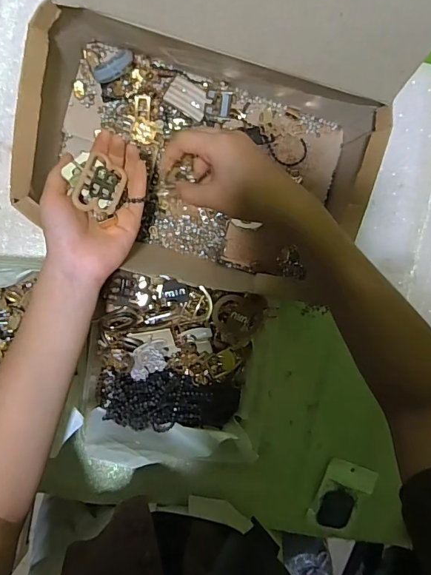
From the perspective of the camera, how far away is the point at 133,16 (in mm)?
358

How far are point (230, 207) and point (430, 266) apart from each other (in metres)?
0.319

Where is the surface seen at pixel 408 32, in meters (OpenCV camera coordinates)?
(0.152, -0.201, 0.324)

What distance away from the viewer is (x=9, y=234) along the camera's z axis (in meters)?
0.480

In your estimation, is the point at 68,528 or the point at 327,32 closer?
the point at 327,32

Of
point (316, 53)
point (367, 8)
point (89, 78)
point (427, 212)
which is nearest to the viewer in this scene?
point (367, 8)

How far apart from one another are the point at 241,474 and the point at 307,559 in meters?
0.801

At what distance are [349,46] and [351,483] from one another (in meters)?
0.490

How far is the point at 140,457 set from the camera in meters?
0.432

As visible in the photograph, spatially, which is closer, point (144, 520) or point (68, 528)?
point (144, 520)

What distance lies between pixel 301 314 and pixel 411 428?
21.4 centimetres

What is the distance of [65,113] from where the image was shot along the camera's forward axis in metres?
0.457

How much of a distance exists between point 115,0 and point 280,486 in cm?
55.4

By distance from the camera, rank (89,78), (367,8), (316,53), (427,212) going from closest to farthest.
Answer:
(367,8) < (316,53) < (89,78) < (427,212)

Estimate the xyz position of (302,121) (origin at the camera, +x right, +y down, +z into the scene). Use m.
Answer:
(0.102, -0.195, 0.484)

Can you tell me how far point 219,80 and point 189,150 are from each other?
17.8cm

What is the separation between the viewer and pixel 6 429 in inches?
12.23

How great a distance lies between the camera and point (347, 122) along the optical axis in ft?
1.581

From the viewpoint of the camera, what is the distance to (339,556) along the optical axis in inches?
43.85

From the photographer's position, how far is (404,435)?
12.70 inches

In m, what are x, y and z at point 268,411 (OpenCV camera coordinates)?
(0.067, 0.156, 0.524)

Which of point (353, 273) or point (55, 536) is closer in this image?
point (353, 273)

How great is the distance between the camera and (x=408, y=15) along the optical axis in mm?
313
